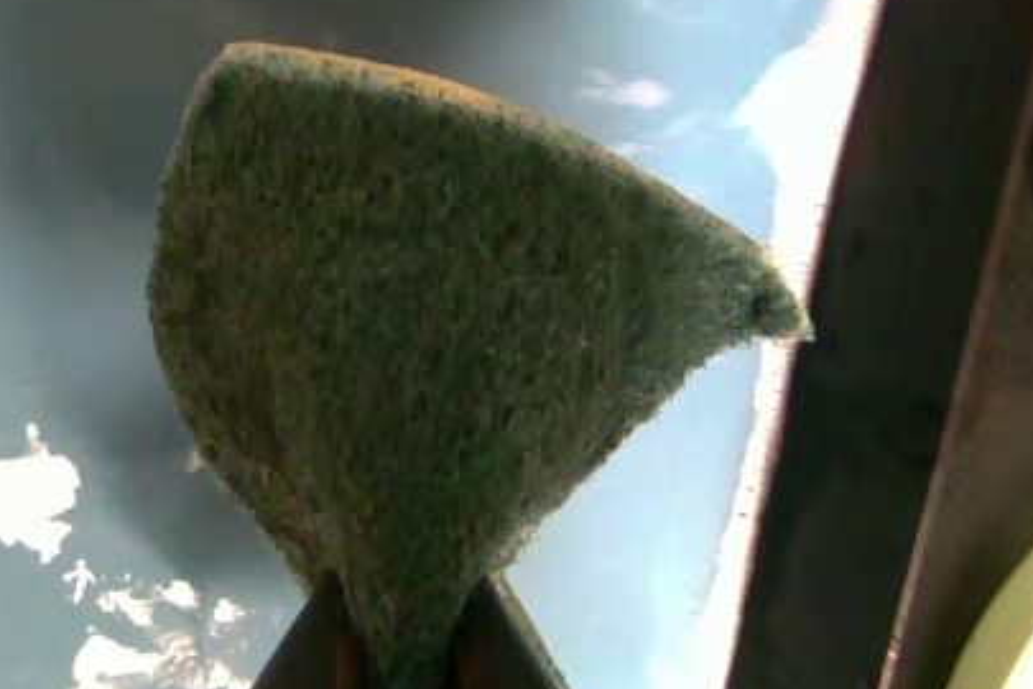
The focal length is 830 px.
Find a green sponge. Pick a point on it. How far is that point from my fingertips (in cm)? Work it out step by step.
Where the fingertips would meet: pixel (396, 614), depth: about 9.5 cm
Green sponge: pixel (445, 294), depth: about 7.9 cm
Ahead = object depth - fingertip depth = 7.9 - 9.5 = -1.6 cm
Right of the fingertips: about 0.5 cm
Down from the fingertips: about -3.6 cm
Distance = sqrt(ahead^2 + right^2 + down^2) = sqrt((-1.6)^2 + 0.5^2 + (-3.6)^2) = 4.0 cm
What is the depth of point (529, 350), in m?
0.080
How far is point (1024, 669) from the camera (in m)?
0.199
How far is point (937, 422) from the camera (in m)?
0.145
